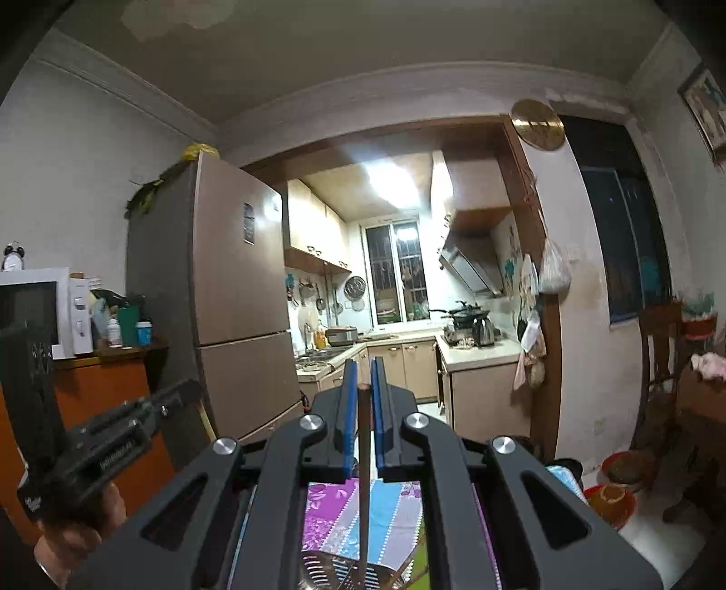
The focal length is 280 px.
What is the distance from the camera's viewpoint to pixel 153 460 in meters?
0.656

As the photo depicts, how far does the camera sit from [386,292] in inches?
142.76

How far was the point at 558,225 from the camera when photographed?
3.710 ft

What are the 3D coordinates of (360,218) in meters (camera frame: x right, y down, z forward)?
(-0.052, -1.072, 3.546)

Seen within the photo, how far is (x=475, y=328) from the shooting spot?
189.5 cm

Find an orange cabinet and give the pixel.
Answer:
(105, 400)

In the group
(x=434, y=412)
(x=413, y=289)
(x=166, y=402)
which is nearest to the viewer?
(x=166, y=402)

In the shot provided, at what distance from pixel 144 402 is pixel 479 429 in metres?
1.752

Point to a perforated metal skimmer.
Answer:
(336, 572)

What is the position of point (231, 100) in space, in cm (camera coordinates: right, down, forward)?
(-86.6, -129.1, 130.2)

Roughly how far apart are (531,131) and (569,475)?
1.603 metres

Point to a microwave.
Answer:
(46, 313)

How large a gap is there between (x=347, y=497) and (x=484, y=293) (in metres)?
2.249

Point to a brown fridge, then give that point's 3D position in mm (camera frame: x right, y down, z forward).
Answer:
(227, 295), at (-493, -17, 915)

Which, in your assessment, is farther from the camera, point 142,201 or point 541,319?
point 541,319

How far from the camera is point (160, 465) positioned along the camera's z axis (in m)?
0.679

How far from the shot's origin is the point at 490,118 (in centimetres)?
120.0

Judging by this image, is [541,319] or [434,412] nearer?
[541,319]

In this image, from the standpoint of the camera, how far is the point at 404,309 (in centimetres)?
358.1

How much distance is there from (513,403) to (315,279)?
98.43 inches

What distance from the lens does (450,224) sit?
6.026 feet
